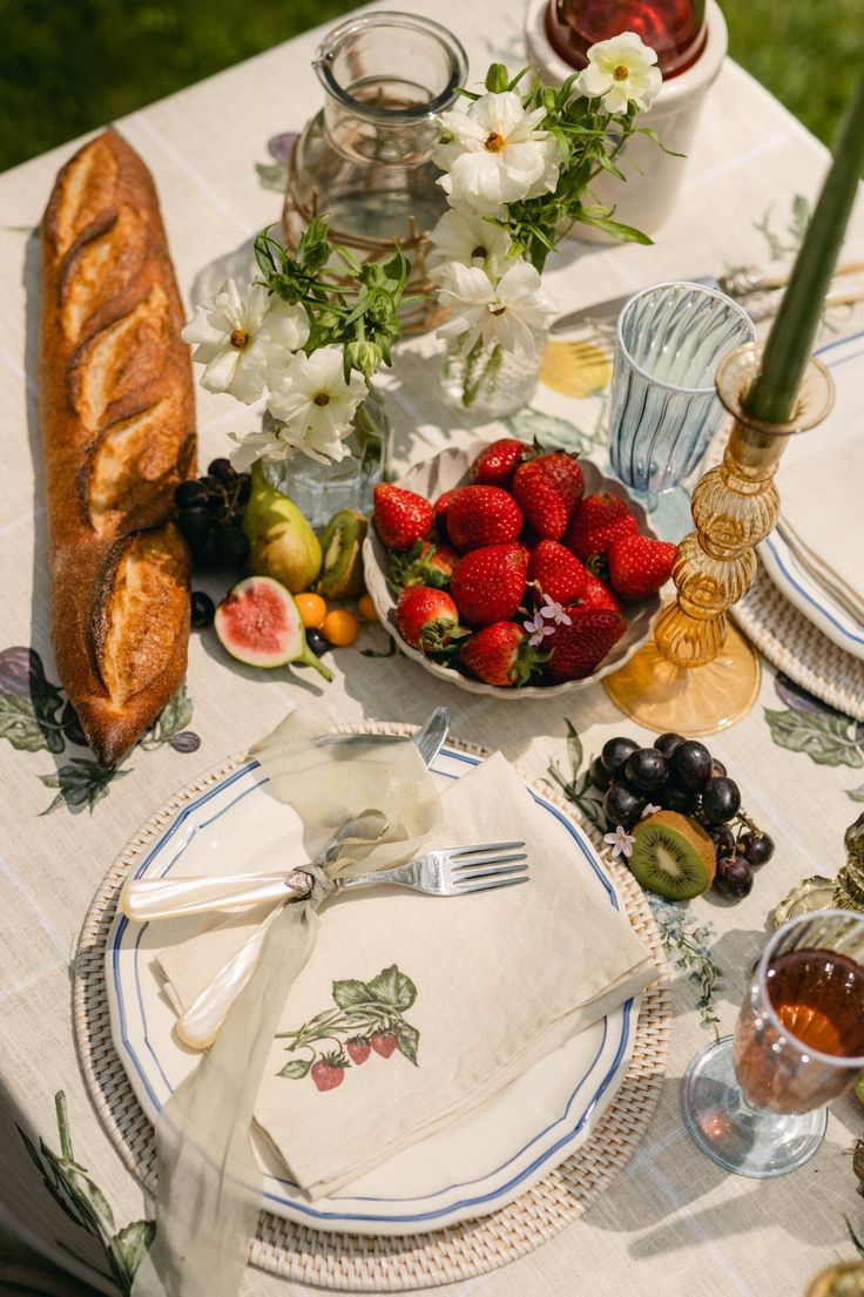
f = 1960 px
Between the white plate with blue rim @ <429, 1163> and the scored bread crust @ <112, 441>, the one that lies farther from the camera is the scored bread crust.
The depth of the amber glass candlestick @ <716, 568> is 41.2in.
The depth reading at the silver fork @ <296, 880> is 38.7in.
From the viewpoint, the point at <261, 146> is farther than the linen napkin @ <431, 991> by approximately 14.6in.
